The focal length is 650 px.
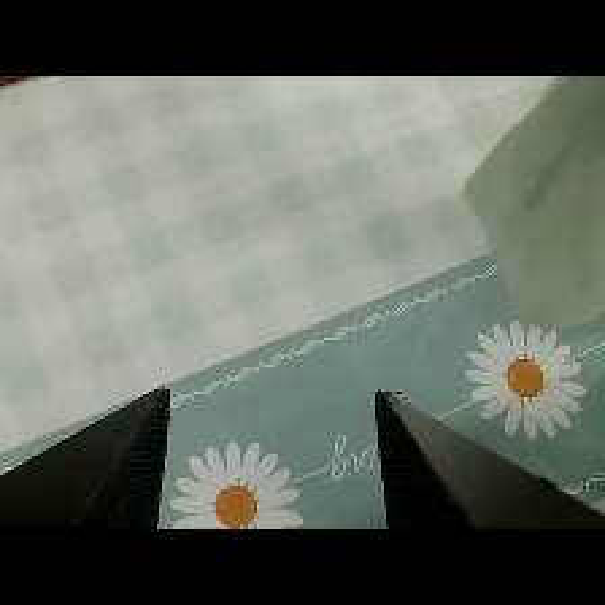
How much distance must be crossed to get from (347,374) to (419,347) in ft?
0.257

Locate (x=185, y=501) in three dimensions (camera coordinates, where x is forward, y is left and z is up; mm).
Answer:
(587, 88, -170)

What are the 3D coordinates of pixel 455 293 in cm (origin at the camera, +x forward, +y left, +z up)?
(65.7, -17.5, 2.0)

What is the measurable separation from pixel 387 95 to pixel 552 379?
347mm

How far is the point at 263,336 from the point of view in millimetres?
631

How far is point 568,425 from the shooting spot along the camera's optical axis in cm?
63.0

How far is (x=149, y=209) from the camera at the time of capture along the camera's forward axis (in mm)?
658

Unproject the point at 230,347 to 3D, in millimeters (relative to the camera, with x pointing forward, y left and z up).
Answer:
(626, 49, -33)

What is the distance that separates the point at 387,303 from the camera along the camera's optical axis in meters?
0.649

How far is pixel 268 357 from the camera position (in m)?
0.626

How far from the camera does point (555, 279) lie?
669mm

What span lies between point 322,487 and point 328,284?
0.196 meters

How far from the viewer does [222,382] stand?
2.024 feet

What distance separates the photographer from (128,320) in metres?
0.626

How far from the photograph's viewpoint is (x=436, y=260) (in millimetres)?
665

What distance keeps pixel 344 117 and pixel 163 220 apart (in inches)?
8.86

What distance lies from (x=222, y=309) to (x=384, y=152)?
9.59 inches

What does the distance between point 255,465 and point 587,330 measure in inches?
14.19
